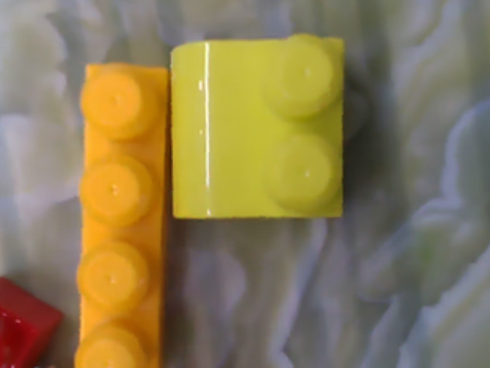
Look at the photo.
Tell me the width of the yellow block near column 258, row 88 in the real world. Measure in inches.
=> 2.4 inches.
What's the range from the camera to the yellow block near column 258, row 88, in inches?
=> 9.7 inches.
